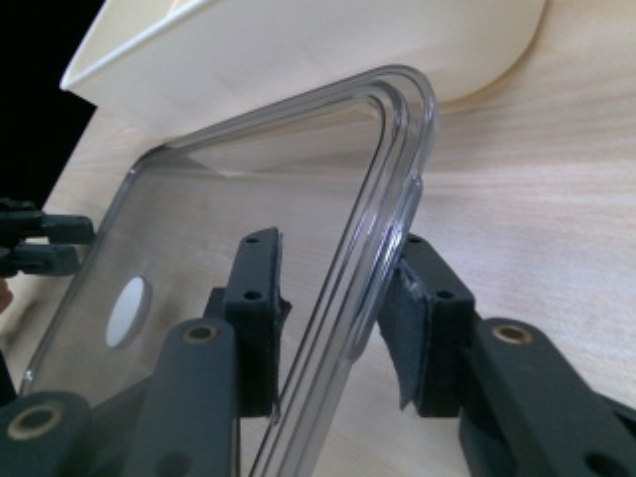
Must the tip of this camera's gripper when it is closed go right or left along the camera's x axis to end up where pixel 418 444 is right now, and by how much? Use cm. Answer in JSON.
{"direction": "right", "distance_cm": 2.4}

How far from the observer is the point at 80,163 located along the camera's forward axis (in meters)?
0.49

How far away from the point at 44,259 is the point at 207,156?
14.0cm

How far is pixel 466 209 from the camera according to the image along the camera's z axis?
134mm

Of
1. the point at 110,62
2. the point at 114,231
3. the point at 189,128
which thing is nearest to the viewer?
the point at 110,62

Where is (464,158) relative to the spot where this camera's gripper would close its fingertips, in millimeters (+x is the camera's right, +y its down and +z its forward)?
(45, -33, 30)

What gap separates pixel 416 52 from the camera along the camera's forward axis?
0.422ft

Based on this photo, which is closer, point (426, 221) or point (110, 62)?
point (426, 221)

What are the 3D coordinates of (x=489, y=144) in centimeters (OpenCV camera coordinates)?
(5.4, -3.0, 13.9)

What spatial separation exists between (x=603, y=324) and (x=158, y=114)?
25.0 cm

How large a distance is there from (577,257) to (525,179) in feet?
0.09

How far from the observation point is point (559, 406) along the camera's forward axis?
55 mm

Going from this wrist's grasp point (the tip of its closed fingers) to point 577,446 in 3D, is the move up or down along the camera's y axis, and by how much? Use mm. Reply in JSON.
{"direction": "down", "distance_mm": 17}

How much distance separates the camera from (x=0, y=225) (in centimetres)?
31.6

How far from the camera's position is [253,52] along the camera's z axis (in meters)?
0.16

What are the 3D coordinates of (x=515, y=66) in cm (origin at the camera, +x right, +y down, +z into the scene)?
(6.5, -5.7, 14.5)

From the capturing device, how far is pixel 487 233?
0.13 meters

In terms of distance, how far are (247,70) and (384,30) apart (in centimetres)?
6.8

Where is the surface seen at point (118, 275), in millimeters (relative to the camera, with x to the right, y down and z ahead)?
(-136, 25, 286)

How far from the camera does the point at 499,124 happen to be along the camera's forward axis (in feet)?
0.46

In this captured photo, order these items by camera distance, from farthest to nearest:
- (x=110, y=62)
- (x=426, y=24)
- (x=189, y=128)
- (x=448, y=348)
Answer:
(x=189, y=128), (x=110, y=62), (x=426, y=24), (x=448, y=348)

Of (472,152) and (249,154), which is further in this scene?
(249,154)

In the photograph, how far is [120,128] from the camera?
1.417 feet

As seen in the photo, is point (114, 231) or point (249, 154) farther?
point (114, 231)

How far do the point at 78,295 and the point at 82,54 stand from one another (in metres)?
0.17

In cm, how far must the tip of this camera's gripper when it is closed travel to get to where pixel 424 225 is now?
4.5

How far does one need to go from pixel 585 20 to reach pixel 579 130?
0.131ft
